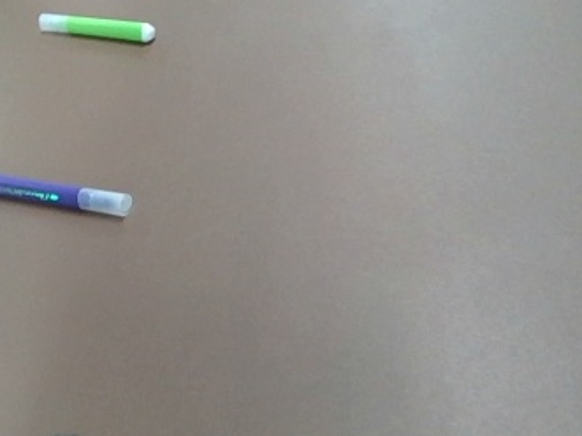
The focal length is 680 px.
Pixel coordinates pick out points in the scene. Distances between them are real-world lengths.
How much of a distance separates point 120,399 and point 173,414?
0.107 feet

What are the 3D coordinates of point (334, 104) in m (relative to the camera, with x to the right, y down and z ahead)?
(0.029, -0.078, 0.479)

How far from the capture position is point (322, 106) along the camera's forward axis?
0.481 m

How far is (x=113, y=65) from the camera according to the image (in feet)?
1.844

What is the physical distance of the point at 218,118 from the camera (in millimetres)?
492

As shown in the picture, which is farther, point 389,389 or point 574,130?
point 574,130

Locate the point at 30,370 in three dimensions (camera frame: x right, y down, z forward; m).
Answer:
(-0.152, 0.089, 0.379)

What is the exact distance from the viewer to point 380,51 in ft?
1.659

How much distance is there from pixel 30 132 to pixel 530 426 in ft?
1.348

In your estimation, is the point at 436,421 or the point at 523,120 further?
the point at 523,120

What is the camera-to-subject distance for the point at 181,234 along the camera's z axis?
42.7 cm

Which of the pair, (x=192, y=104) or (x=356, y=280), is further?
(x=192, y=104)

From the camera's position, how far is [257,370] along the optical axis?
356mm

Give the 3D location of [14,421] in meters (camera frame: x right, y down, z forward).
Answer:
(-0.153, 0.114, 0.359)

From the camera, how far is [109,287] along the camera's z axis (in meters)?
0.409

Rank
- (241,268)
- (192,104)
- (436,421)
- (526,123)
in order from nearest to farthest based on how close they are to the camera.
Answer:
1. (436,421)
2. (241,268)
3. (526,123)
4. (192,104)

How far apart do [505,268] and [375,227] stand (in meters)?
0.073

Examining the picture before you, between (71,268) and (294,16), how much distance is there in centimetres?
27.5

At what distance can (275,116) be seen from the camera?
0.482 m

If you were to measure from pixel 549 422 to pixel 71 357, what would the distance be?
24.8 centimetres

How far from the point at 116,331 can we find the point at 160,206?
96 millimetres

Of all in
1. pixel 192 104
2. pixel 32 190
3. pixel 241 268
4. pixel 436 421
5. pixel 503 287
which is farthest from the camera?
pixel 192 104

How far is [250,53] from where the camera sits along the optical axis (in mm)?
535
